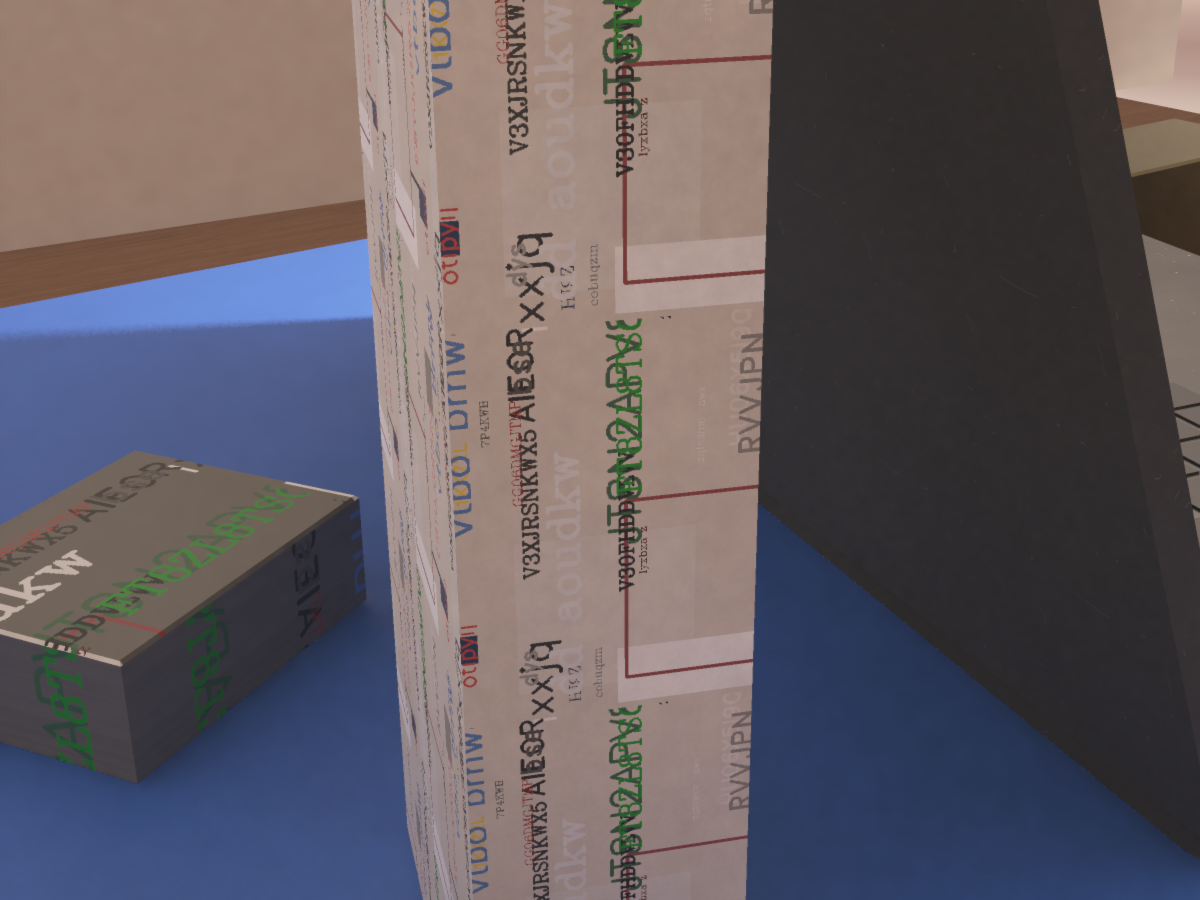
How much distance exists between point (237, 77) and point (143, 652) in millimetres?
3896

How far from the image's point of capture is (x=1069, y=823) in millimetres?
324

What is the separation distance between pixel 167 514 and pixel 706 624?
210 mm

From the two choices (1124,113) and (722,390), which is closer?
(722,390)

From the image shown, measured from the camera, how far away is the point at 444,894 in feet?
0.85

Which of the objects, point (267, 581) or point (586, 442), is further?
point (267, 581)

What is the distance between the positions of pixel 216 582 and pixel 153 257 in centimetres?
364.8

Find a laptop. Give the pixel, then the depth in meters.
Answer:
(990, 368), 0.290 meters

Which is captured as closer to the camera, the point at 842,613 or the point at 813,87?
the point at 813,87

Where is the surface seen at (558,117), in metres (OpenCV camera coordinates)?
(-0.004, -0.036, 0.181)

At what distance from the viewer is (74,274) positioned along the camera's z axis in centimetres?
373.4

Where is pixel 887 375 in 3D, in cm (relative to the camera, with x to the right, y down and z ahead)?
(5.7, -1.5, 33.2)

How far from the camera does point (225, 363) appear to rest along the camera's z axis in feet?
1.84

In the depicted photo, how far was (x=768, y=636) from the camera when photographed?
1.282ft

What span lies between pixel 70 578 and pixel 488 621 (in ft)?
0.61

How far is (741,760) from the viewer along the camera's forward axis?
0.22 metres

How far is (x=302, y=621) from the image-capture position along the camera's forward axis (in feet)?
1.26

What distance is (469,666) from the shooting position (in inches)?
8.08
